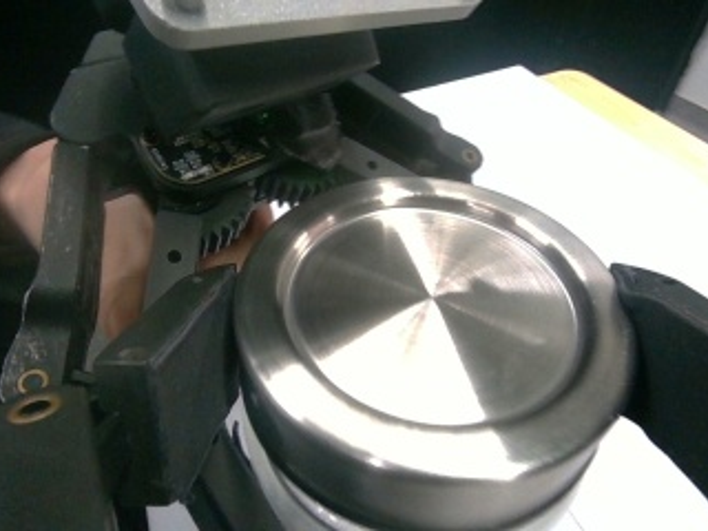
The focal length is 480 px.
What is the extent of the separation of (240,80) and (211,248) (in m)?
0.044

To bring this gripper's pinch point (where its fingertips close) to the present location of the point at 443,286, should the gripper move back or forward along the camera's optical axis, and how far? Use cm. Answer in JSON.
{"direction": "back", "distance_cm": 3.0}

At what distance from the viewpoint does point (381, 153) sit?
0.141 meters

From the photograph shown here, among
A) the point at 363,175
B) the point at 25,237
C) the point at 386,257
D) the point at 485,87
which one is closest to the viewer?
the point at 386,257

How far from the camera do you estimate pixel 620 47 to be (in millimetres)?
1200

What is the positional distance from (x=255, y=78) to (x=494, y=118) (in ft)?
1.534

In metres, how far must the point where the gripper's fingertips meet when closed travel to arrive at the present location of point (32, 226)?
0.141

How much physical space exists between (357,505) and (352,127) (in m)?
0.103

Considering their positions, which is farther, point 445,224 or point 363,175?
point 363,175

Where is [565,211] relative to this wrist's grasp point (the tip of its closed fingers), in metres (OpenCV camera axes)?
(0.169, -0.053, 0.295)

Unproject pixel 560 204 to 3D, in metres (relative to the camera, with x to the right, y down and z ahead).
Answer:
(0.182, -0.053, 0.413)

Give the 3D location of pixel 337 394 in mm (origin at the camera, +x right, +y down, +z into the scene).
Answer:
(-2, 19, 69)

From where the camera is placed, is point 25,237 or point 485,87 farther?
point 485,87

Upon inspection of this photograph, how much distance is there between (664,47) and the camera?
121.4 centimetres

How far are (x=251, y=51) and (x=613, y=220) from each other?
1.306 feet

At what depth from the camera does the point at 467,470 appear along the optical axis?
2.43 inches

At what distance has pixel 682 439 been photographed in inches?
2.77

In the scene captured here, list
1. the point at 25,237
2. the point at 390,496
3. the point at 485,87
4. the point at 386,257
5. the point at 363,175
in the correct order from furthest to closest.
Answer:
the point at 485,87 → the point at 25,237 → the point at 363,175 → the point at 386,257 → the point at 390,496

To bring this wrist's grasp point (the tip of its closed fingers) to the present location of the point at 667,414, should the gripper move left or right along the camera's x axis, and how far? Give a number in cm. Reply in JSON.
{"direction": "right", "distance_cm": 3.5}

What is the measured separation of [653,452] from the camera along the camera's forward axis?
0.265 m

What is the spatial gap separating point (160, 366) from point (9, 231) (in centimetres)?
15.6

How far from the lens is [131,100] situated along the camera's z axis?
10.6 centimetres

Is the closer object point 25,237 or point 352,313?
point 352,313

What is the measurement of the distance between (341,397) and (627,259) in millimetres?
372

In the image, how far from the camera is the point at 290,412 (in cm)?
6.8

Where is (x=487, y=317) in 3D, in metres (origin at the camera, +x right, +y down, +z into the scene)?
(0.022, 0.009, 0.078)

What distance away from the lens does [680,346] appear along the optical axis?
7.0 cm
